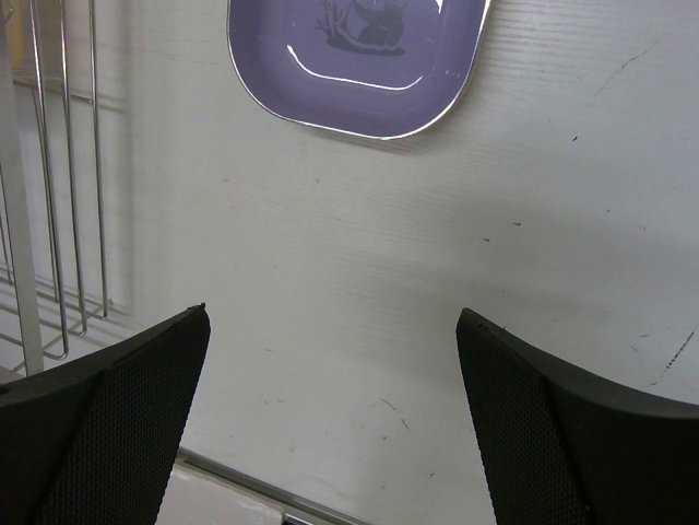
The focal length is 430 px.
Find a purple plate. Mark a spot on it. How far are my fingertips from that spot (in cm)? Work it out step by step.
Where the fingertips would meet: at (331, 316), depth ≈ 14.9 cm
Purple plate: at (367, 68), depth ≈ 26.8 cm
Ahead = object depth - fingertip depth = 26.8 - 14.9 = 11.9 cm
Right of the fingertips ≈ 1.7 cm
Down from the fingertips ≈ -14.3 cm
Straight-line distance = √(ahead² + right² + down²) = √(11.9² + 1.7² + (-14.3)²) = 18.7 cm
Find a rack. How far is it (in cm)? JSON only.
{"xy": [47, 305], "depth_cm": 45.4}
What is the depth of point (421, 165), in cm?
28.9
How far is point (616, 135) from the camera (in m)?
0.25
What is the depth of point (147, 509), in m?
0.10
